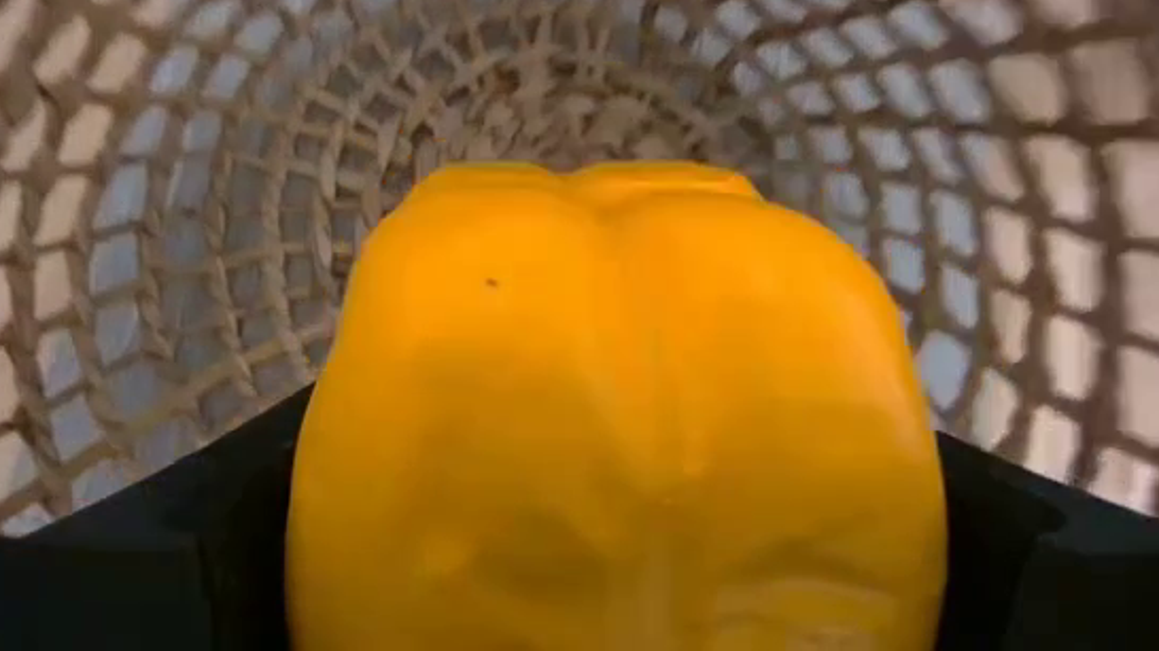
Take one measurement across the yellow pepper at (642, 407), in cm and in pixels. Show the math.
True size ≈ 6.4 cm
Edges: (310, 407), (924, 407)
Size in pixels = 924 - 310 = 614 px
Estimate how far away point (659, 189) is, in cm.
8.7
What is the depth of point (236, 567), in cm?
6.5
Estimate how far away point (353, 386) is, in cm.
7.0
